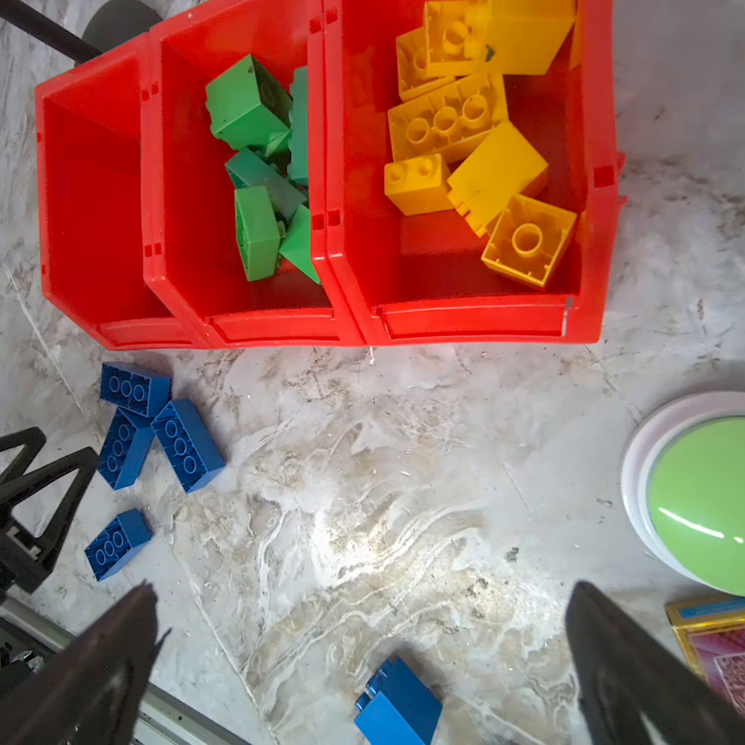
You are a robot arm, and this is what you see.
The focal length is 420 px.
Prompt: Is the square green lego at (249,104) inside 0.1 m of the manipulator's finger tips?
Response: No

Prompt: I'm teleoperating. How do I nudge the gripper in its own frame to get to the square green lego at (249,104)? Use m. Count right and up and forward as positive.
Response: (-0.066, 0.108, 0.235)

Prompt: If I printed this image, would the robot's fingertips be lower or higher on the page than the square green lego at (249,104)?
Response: Lower

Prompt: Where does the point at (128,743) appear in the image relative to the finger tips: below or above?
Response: Below

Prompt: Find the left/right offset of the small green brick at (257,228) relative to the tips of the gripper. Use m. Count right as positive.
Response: -0.059

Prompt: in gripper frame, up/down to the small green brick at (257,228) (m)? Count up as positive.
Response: 0.047

